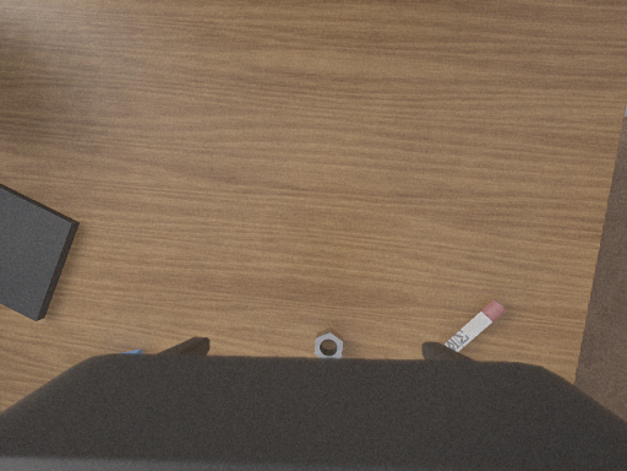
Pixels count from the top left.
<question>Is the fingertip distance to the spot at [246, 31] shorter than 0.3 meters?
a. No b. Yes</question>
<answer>b. Yes</answer>
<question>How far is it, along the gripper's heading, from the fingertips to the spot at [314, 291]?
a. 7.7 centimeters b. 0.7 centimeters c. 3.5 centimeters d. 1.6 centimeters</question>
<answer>a. 7.7 centimeters</answer>
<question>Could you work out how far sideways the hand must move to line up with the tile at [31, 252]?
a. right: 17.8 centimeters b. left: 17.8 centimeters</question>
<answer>b. left: 17.8 centimeters</answer>
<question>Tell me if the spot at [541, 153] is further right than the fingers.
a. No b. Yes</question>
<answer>b. Yes</answer>
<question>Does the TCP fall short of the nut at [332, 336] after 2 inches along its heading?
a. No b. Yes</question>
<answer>b. Yes</answer>
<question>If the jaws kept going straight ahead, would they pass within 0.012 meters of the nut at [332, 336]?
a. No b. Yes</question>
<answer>a. No</answer>
